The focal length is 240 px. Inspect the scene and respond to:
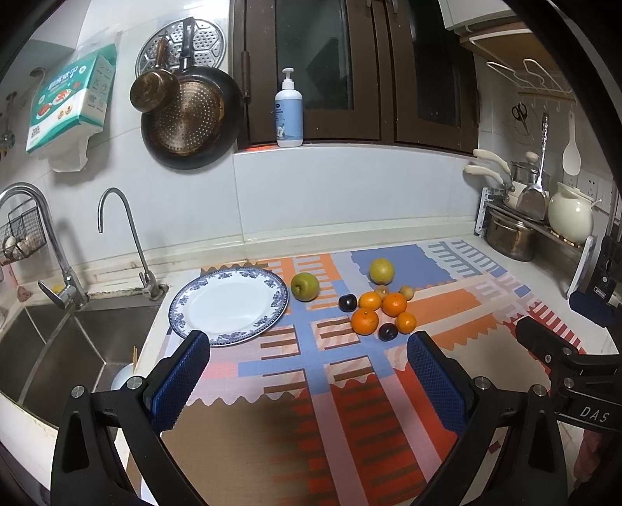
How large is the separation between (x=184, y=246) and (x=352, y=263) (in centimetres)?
39.6

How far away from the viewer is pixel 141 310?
419mm

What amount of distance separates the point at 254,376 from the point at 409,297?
282mm

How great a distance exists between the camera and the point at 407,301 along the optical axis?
394 mm

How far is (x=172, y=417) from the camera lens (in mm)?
64

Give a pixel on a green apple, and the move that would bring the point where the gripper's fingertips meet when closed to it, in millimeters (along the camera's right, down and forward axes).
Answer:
(305,286), offset (-3, 1, 261)

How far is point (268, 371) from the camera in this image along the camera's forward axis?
284mm

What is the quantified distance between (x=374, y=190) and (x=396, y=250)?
0.519 feet

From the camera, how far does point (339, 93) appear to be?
0.481m

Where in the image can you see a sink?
[51, 350]

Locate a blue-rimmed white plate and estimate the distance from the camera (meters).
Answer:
(229, 304), 0.405 meters

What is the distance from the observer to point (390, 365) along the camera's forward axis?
0.280m

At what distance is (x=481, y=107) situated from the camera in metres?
0.502

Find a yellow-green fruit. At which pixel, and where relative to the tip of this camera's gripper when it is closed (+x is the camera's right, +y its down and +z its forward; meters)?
[381, 271], offset (0.135, -0.021, 0.293)

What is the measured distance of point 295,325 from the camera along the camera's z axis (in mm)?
359

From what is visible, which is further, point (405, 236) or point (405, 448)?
point (405, 236)

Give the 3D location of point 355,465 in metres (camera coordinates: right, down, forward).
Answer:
(0.046, 0.197, 0.170)

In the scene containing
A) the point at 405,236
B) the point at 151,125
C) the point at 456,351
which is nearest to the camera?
the point at 456,351

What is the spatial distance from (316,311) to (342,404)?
0.172 m

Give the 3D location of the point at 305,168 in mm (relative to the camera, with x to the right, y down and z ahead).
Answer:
(-5, -208, 491)

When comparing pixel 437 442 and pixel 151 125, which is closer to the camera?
pixel 437 442
